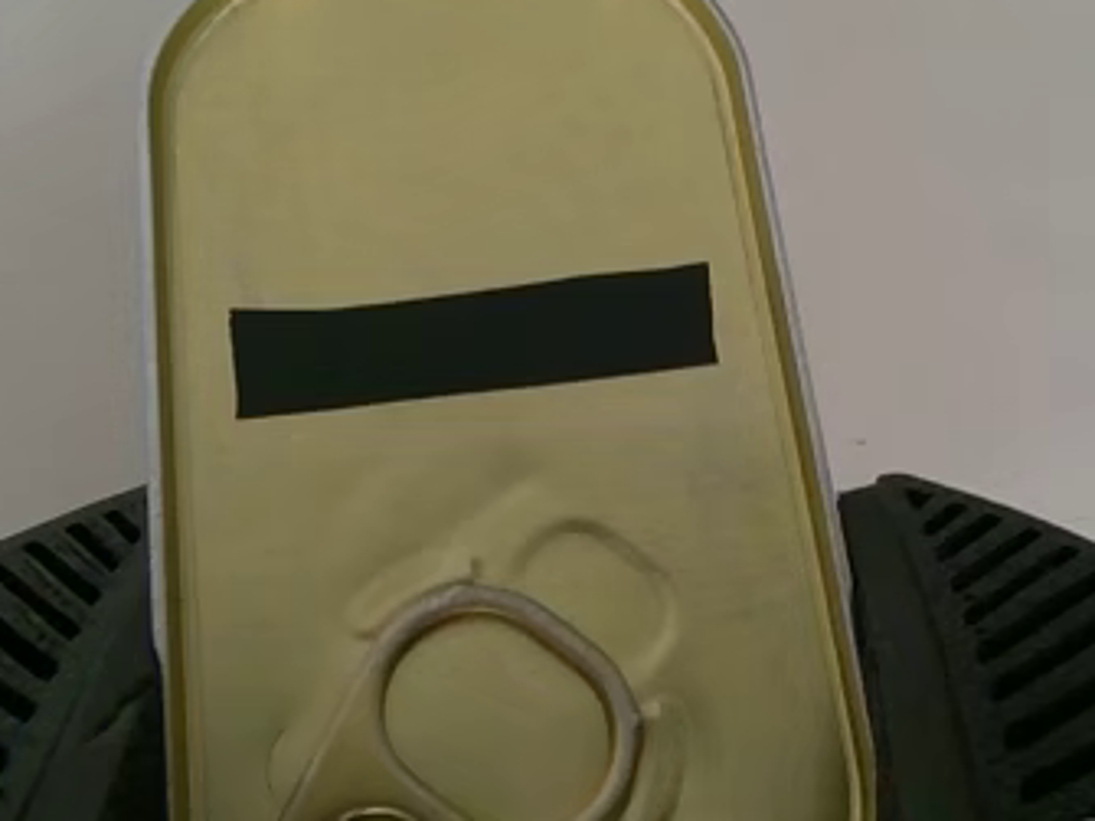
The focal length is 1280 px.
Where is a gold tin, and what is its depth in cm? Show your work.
Position in the image: (518, 708)
Opposite edges: (161, 527), (820, 485)
Size in the image = √((820 - 161)² + (527 - 485)²) = 660 px
Actual size ≈ 5.4 cm
Depth = focal length × actual size / size in the image = 1280 × 5.4 / 660 = 10.5 cm
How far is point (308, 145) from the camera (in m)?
0.110
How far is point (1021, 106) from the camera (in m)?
0.200
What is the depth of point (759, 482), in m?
0.109
